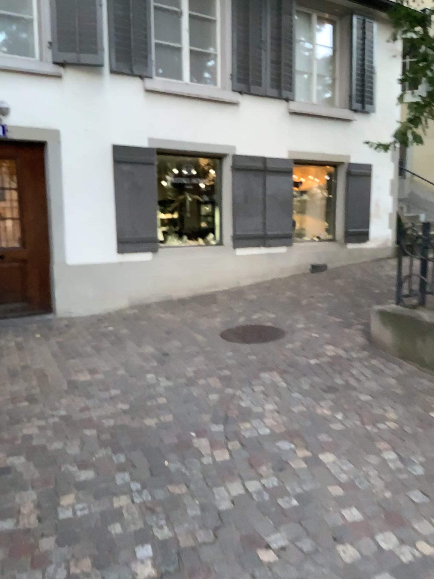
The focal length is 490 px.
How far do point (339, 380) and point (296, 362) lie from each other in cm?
54

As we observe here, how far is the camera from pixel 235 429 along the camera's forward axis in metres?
3.27

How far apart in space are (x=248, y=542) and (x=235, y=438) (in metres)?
0.97

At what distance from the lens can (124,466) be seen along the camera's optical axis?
2.81m

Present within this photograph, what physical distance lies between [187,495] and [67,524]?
605 mm

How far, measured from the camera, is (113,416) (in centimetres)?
346

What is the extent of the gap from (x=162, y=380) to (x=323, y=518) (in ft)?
6.73

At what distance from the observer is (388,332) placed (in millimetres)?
4582

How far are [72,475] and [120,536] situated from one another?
0.62 meters

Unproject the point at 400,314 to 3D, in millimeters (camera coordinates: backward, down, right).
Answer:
(-4465, 286, 1686)

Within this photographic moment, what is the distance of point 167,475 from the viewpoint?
2725 millimetres

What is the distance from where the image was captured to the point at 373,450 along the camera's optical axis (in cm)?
302

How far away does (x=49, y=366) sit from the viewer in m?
4.56

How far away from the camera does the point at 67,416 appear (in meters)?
3.47

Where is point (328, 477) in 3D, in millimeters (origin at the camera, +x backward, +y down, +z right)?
(-2721, 1083, 624)

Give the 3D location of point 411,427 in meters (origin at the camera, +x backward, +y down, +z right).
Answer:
(-3.31, 0.98, 1.33)

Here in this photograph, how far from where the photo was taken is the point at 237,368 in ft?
14.5
